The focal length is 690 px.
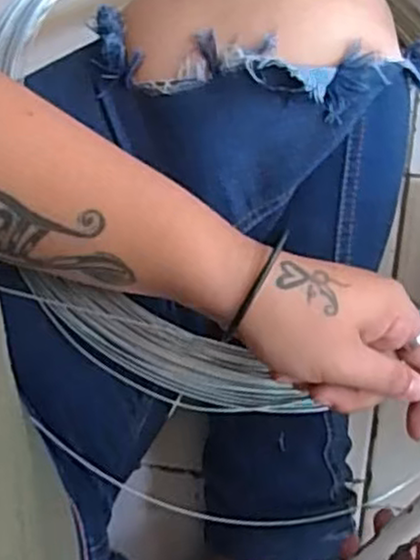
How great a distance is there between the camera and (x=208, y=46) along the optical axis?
1.142ft

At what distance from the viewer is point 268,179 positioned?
363mm

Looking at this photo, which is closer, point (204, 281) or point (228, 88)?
point (204, 281)

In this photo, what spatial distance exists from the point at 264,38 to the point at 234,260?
0.122 m

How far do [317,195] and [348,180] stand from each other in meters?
0.019

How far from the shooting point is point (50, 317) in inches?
13.95

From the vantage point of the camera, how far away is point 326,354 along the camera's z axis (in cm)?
30.7

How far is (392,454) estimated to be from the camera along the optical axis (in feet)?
1.542

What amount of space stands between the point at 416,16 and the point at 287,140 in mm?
224

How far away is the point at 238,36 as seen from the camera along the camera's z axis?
13.70 inches

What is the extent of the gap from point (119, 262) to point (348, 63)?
6.35 inches

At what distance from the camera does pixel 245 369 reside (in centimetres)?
36.8

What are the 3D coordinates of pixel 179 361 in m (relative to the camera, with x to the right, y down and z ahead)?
(-0.014, 0.039, 0.366)

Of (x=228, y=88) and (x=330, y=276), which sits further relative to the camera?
(x=228, y=88)

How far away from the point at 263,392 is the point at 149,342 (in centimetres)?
6.3

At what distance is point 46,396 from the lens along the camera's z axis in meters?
0.364

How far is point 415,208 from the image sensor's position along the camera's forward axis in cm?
49.1

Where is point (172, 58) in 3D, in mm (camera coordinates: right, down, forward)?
(-20, -117, 356)

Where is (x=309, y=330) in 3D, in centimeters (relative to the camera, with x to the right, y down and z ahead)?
(4.4, 2.1, 30.6)
